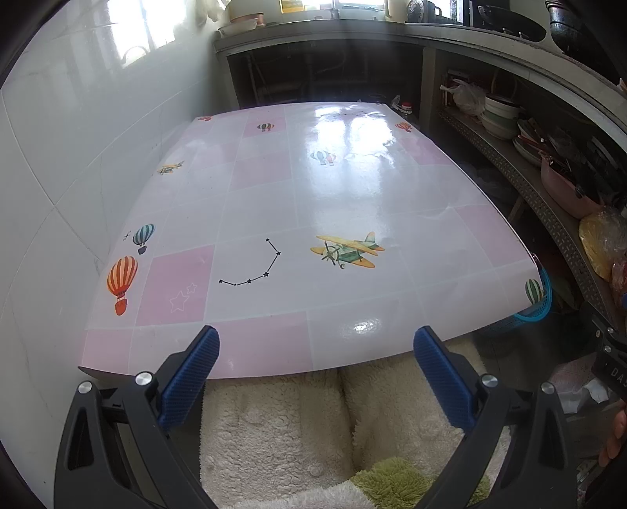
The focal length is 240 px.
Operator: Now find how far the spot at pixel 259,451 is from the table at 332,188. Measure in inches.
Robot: 11.9
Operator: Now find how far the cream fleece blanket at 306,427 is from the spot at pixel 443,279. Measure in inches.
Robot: 7.2
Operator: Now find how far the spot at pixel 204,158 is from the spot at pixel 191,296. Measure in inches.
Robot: 12.5
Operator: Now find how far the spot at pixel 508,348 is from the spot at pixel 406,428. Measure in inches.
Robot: 26.9
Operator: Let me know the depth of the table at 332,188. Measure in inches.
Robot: 11.8
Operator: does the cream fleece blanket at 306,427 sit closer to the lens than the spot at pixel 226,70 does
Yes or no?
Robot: Yes.
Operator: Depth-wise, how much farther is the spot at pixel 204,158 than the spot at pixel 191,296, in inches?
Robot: 7.4
